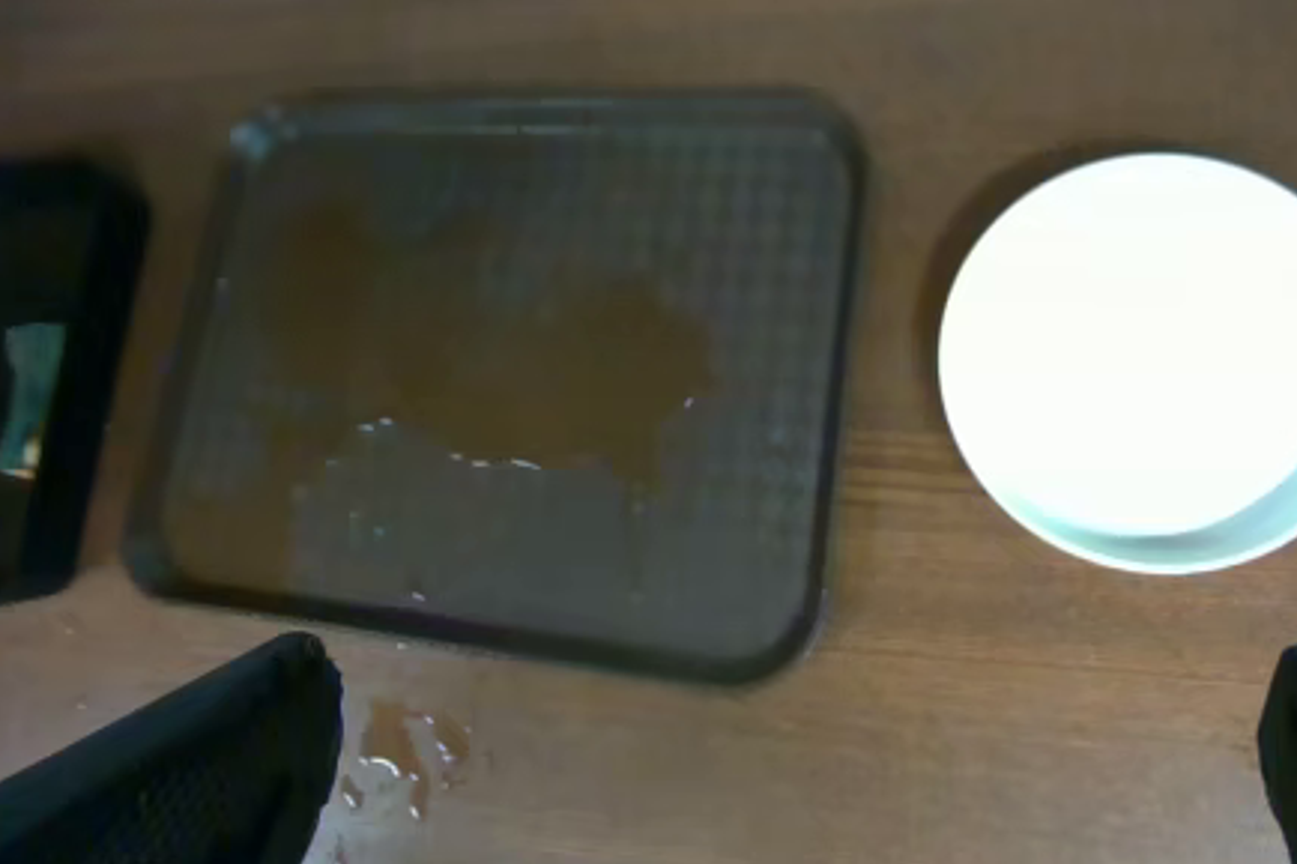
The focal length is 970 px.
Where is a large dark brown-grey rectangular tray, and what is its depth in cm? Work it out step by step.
Pixel: (506, 369)
Edge pixels: (464, 641), (532, 98)
Apparent size = √((532 - 464)² + (641 - 98)²) = 547 px
True size ≈ 30.5 cm
Distance from the camera = focal length × true size / apparent size = 970 × 30.5 / 547 = 54.1 cm
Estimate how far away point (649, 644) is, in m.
0.472
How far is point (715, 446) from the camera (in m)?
0.489
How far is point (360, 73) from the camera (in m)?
0.610
